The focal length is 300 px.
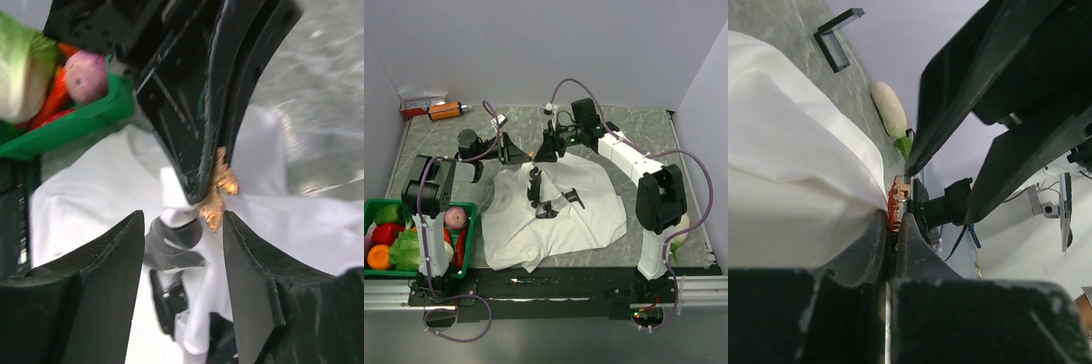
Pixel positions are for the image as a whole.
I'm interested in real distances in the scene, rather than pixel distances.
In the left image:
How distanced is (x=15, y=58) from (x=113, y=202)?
24.7 centimetres

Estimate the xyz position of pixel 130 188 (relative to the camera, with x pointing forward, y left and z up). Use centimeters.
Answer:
(38.8, 6.6, -0.8)

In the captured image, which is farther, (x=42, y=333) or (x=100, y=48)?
(x=100, y=48)

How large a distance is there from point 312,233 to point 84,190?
0.296 metres

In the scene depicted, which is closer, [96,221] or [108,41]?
[108,41]

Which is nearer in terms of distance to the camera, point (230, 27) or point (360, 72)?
point (230, 27)

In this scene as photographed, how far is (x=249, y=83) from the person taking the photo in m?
0.170

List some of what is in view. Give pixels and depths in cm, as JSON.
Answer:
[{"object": "raised cloth", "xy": [324, 219], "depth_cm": 26.7}, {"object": "brooch", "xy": [218, 189], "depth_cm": 16.5}]

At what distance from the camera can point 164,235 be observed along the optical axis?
0.199 m

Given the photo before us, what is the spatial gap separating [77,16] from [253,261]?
23.3 centimetres

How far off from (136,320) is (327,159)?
0.277 metres

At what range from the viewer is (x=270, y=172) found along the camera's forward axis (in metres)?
0.319

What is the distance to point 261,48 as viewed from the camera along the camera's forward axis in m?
0.164

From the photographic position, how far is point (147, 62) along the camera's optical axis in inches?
7.32

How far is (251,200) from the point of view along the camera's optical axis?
0.293 metres

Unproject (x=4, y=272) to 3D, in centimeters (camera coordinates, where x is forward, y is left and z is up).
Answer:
(45.1, 26.5, -13.4)

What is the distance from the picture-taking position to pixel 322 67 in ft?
1.078

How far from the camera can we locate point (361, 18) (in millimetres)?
324
